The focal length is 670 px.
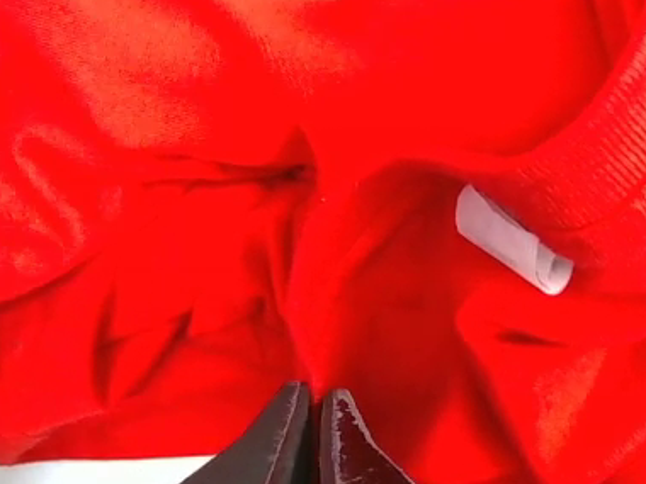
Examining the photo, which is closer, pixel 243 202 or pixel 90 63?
pixel 90 63

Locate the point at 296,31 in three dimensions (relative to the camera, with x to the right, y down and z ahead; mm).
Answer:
(-6, -46, 148)

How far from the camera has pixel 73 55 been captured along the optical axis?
0.490 feet

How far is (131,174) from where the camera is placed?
0.16 metres

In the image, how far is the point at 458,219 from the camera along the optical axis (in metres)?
0.14

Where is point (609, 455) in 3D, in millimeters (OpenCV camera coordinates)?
(63, 47, 138)

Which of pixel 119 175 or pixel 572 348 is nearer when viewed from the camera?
pixel 572 348

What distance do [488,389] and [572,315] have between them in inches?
0.95

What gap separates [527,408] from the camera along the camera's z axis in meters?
0.14

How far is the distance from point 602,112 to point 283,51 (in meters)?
0.07

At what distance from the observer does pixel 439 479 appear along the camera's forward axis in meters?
0.14

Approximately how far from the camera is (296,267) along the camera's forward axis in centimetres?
15.0

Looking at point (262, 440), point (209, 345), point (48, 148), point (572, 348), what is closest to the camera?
point (262, 440)

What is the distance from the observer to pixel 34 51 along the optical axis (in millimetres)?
155

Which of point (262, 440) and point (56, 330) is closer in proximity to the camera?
point (262, 440)

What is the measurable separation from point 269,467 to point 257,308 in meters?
0.09

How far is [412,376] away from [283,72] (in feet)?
0.24

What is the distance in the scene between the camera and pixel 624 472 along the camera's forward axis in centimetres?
14.5

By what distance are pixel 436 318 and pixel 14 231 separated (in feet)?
0.34

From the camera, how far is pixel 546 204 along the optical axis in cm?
12.1

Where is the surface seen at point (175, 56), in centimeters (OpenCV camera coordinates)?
(-3.2, -4.0, 14.9)

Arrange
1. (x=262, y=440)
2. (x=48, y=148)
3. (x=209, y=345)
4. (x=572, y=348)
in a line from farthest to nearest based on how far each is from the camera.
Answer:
(x=209, y=345) > (x=48, y=148) > (x=572, y=348) > (x=262, y=440)
